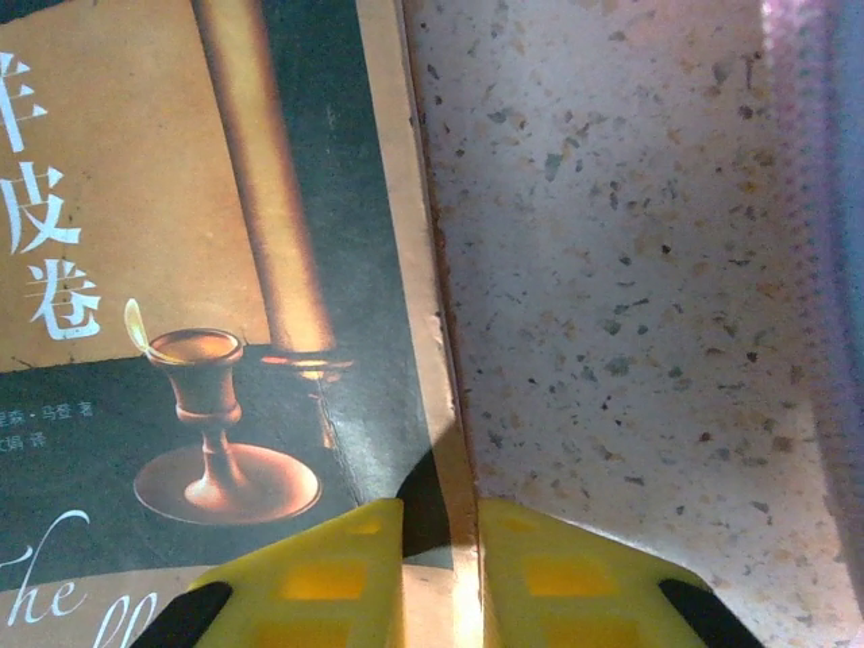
(1) If the hand keeps moving straight where it points, how far until the fingertips are level with the book? Tell me briefly.
Solution: 0.5 inches from the fingertips.
(2) can u tell if the book is left or right of gripper
Tell me briefly.
Solution: I'm going with left.
